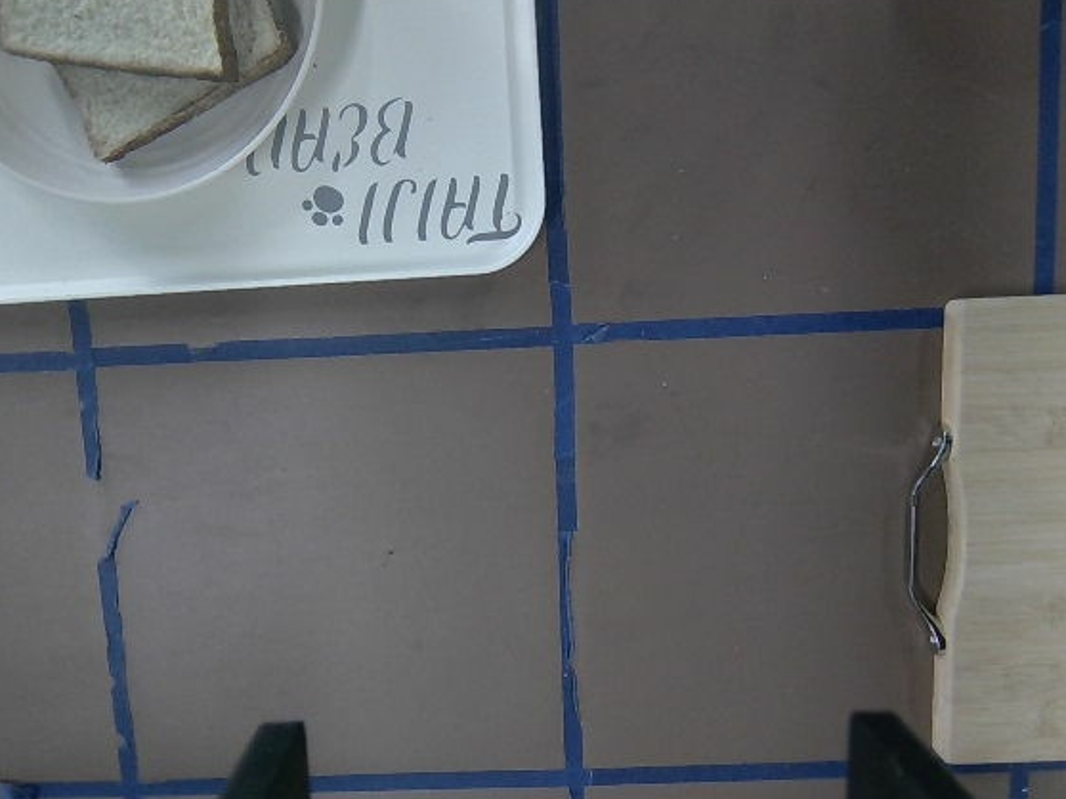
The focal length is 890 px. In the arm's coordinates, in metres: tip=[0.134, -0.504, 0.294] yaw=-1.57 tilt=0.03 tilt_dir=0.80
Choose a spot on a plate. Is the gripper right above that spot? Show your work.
Plate: at (8, 100)
Spot straight below the gripper: (548, 484)
Gap right in the image ≈ -0.262 m
Gap up in the image ≈ 0.198 m
Image right, in the arm's axes = (cos(yaw), sin(yaw)) = (cos(-1.57), sin(-1.57)) = (0.001, -1.000)
Image up, in the arm's axes = (-sin(yaw), cos(yaw)) = (1.000, 0.001)
Move = gap right · image right + gap up · image up = -0.262 · (0.001, -1.000) + 0.198 · (1.000, 0.001) = (0.198, 0.262) m
Target = tip + move = (0.134, -0.504) + (0.198, 0.262) = (0.332, -0.242) m
Distance to move = √(0.198² + 0.262²) = 0.328 m
Lined up (within 0.02 m)? 0.328 ≥ 0.02, so no
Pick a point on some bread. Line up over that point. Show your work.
Bread: at (113, 14)
Spot straight below the gripper: (548, 484)
Gap right in the image ≈ -0.191 m
Gap up in the image ≈ 0.224 m
Image right, in the arm's axes = (cos(yaw), sin(yaw)) = (cos(-1.57), sin(-1.57)) = (0.001, -1.000)
Image up, in the arm's axes = (-sin(yaw), cos(yaw)) = (1.000, 0.001)
Move = gap right · image right + gap up · image up = -0.191 · (0.001, -1.000) + 0.224 · (1.000, 0.001) = (0.224, 0.191) m
Target = tip + move = (0.134, -0.504) + (0.224, 0.191) = (0.358, -0.313) m
Distance to move = √(0.224² + 0.191²) = 0.294 m
Lined up before the move (within 0.02 m)? 0.294 ≥ 0.02, so no
